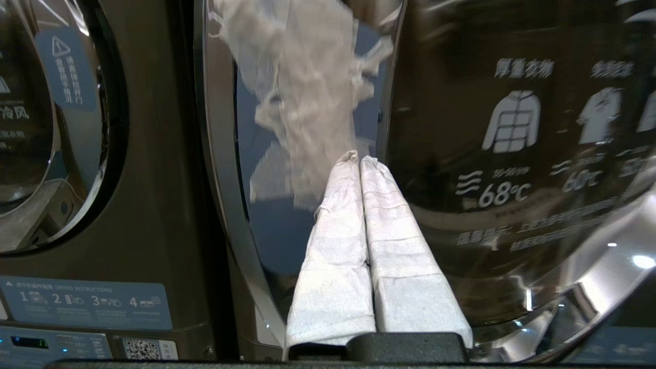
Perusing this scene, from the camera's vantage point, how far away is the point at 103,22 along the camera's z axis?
326mm

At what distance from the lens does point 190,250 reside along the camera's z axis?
18.55 inches

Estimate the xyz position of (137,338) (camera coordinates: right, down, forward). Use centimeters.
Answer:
(-31.4, 24.7, 54.1)

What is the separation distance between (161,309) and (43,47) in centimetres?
37.5

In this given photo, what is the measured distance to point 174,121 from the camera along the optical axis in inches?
15.26

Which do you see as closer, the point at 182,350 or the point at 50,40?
the point at 50,40

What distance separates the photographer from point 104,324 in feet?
1.730

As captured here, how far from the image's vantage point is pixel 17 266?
47.8 centimetres

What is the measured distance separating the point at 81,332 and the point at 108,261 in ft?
0.557

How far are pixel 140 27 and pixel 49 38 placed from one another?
0.091 metres

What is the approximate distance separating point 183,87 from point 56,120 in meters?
0.148

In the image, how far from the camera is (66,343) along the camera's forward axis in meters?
0.548

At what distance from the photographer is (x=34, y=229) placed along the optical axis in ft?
1.455

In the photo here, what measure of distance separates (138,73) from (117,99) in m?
0.040

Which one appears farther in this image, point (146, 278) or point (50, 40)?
point (146, 278)

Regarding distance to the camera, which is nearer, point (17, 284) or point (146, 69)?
point (146, 69)

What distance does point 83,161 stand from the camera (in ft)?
1.295

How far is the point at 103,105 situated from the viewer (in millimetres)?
364

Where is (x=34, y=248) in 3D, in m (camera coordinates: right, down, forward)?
(-0.413, 0.086, 0.464)

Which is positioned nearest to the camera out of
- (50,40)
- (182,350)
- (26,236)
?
(50,40)

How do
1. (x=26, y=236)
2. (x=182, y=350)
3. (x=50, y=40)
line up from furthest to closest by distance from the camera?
1. (x=182, y=350)
2. (x=26, y=236)
3. (x=50, y=40)

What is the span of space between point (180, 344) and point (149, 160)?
0.331 metres

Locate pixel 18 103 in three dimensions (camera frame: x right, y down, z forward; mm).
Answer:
(-329, -89, 351)
